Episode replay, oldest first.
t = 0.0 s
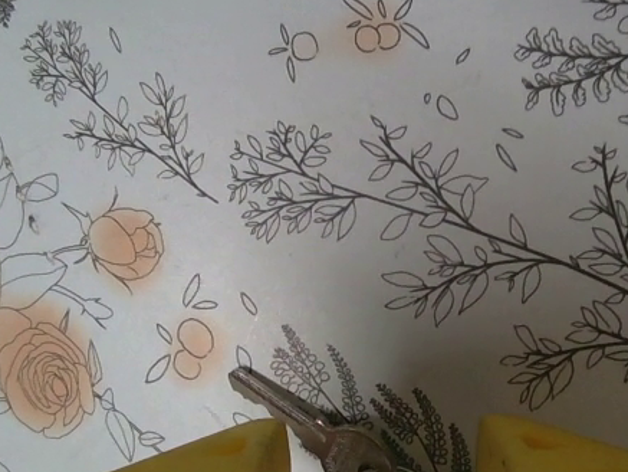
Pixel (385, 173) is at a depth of 10.6 cm.
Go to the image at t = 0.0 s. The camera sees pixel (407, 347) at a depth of 10.6 cm.
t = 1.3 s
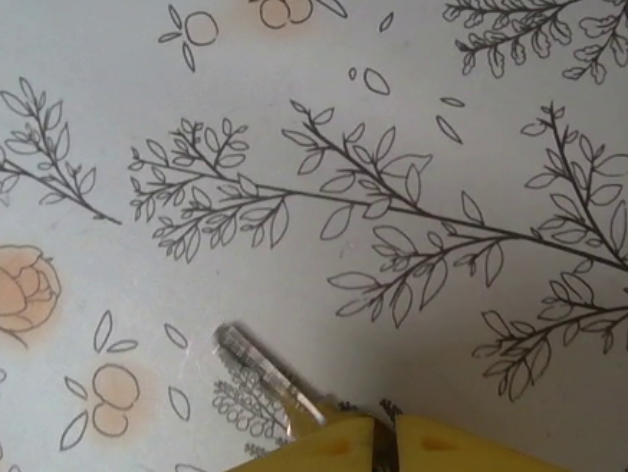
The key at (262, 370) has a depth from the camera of 9.9 cm.
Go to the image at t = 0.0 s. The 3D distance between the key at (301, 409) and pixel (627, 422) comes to 6.1 cm.
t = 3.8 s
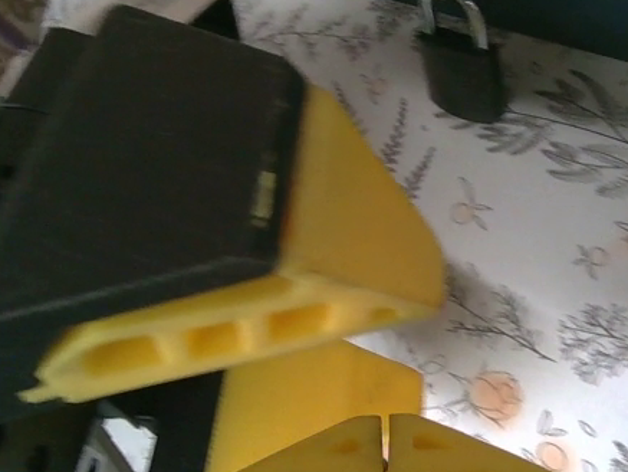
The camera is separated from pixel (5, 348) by 7.1 cm.
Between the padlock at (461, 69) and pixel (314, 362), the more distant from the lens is the padlock at (461, 69).
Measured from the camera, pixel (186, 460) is 14.9 cm away.
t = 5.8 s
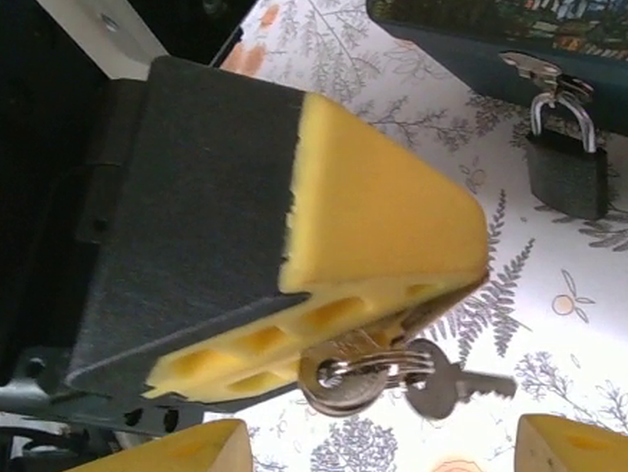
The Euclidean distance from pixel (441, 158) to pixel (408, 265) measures 19.5 cm.
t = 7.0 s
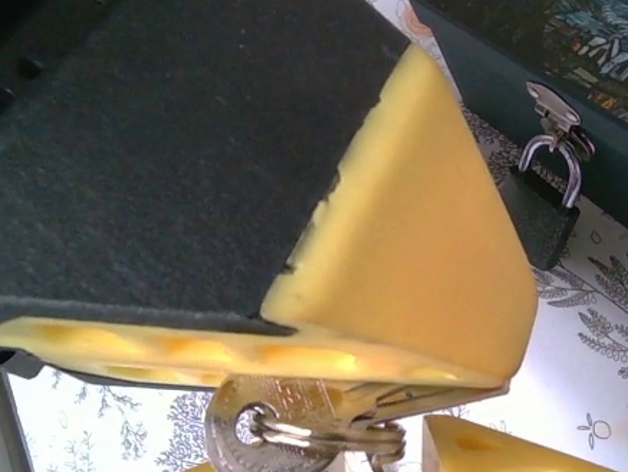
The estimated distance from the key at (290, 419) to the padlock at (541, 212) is 15.4 cm.
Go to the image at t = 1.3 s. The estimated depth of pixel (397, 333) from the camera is 9.4 cm.
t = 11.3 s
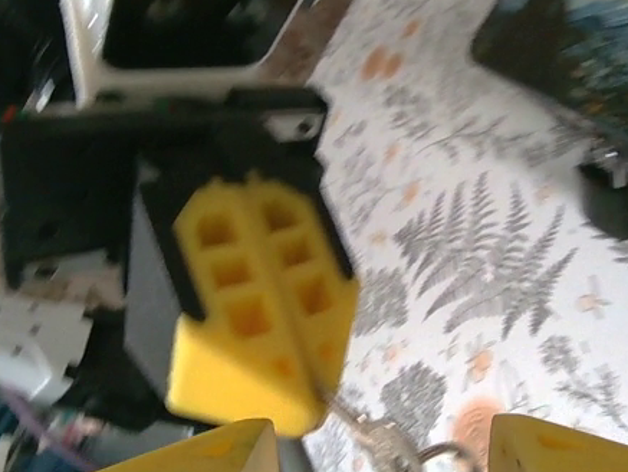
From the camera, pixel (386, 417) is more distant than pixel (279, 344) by 21.4 cm.
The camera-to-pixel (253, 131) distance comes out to 16.4 cm.
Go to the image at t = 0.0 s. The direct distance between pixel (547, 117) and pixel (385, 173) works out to 3.1 cm.
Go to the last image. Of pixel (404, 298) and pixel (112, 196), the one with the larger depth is pixel (404, 298).
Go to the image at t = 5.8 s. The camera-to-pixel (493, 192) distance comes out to 24.4 cm.
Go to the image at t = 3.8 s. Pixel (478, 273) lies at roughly 19.6 cm from the camera.
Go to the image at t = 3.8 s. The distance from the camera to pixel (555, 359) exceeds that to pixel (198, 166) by 9.6 cm.
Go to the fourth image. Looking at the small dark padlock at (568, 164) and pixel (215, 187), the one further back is the small dark padlock at (568, 164).
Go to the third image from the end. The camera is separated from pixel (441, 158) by 27.3 cm.
